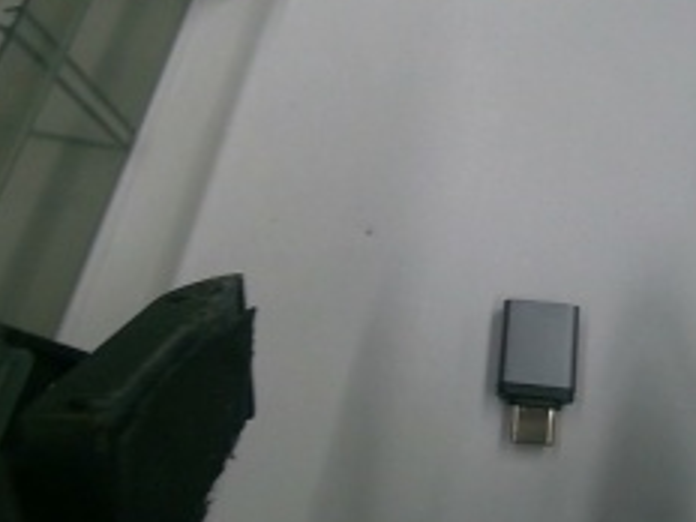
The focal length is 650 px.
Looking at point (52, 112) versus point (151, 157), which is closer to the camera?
point (52, 112)

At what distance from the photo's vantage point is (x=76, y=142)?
13.4 cm

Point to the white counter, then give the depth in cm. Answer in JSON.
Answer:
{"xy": [664, 88], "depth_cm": 13.8}

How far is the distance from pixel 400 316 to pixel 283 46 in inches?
2.82

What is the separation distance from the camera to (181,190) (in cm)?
15.0

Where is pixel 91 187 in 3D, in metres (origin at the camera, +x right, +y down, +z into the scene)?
(-0.051, -0.015, 0.142)

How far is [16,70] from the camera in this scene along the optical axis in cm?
11.6

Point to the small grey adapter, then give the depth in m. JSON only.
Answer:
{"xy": [538, 364], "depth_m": 0.117}

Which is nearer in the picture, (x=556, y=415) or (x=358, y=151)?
(x=556, y=415)

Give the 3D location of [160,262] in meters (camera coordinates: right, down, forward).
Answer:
(-0.038, 0.000, 0.146)

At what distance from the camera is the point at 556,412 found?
0.391 ft

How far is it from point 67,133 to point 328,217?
0.051 metres

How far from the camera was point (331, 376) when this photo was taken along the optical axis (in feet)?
0.432

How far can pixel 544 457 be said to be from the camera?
11.9cm

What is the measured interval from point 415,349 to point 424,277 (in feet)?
0.050

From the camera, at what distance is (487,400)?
0.124 metres

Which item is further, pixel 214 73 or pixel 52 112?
pixel 214 73

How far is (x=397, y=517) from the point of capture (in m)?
0.121

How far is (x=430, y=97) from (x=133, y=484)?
108 mm
